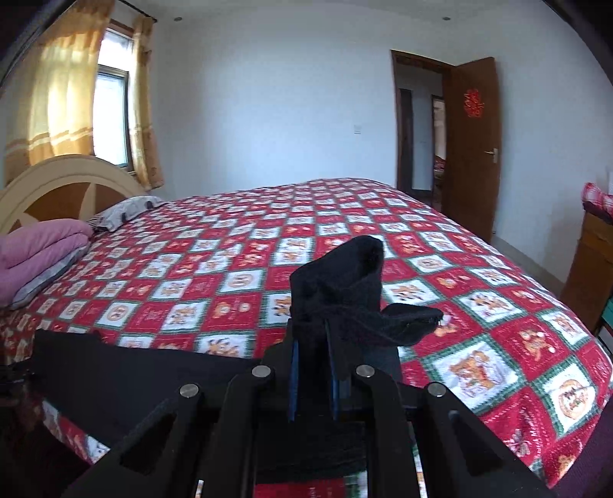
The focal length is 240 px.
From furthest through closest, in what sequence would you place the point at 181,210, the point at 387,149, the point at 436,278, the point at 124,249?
the point at 387,149
the point at 181,210
the point at 124,249
the point at 436,278

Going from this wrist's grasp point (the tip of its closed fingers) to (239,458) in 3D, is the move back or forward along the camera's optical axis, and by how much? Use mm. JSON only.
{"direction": "back", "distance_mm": 88}

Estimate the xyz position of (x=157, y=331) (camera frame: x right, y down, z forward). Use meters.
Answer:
(-0.250, 0.112, 0.321)

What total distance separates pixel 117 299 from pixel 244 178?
6.977 feet

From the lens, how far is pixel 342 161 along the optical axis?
88.69 inches

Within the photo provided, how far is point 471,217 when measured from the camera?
2.110 meters

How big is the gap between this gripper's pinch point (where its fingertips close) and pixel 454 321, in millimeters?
228

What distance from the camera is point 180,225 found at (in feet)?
2.809

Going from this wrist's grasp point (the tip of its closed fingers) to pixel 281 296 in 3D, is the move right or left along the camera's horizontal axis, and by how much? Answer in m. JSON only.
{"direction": "left", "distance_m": 0.047}

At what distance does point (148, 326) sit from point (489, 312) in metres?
0.529

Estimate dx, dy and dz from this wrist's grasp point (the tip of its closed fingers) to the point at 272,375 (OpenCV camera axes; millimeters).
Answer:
(-14, 3, -53)

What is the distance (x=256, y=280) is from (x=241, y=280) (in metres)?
0.031

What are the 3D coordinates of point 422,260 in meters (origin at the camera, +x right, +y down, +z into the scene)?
(0.240, -0.007, 0.456)

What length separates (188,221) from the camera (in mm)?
885

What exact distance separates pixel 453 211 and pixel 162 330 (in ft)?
9.900

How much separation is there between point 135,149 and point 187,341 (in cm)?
200.5

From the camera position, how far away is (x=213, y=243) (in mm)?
673

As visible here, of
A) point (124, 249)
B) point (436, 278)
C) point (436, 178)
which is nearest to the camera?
point (436, 278)

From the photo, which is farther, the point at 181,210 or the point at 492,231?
the point at 492,231

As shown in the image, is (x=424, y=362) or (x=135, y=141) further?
(x=135, y=141)

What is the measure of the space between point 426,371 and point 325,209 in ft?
2.430

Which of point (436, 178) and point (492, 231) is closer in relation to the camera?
point (492, 231)

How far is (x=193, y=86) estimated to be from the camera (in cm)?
171.7

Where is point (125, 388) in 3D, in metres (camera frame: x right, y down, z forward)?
(-0.238, 0.161, 0.204)

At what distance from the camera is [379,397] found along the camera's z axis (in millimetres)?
64

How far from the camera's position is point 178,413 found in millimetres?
54

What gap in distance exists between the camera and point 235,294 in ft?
1.328
